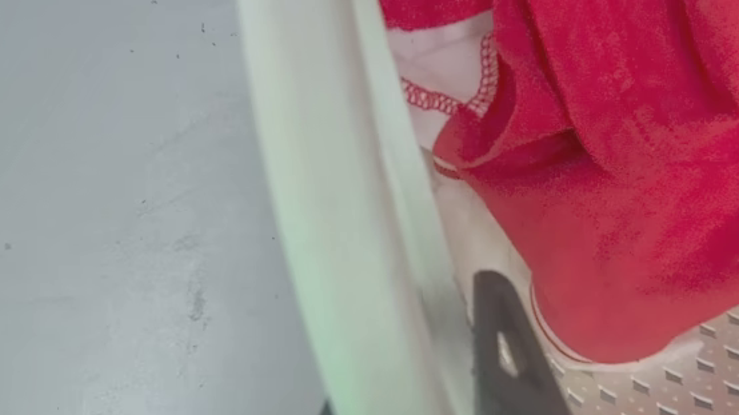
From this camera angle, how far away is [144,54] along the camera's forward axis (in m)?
0.426

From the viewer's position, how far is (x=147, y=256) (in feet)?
1.420

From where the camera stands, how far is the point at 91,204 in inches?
16.93

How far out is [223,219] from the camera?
432 millimetres

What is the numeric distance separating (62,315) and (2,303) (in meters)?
0.036

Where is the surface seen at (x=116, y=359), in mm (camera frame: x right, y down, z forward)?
(-161, 98, 439)

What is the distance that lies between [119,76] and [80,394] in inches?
7.99

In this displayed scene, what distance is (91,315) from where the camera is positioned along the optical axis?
1.429 ft

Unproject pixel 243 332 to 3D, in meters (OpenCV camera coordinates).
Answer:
(-0.082, 0.083, 0.444)

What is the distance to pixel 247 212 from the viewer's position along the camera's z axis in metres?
0.432

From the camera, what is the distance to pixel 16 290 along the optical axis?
433 millimetres

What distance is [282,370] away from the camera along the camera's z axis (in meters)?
0.452

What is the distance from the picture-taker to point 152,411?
44.5cm

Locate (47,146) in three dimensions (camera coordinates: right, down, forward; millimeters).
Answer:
(-193, -36, 427)
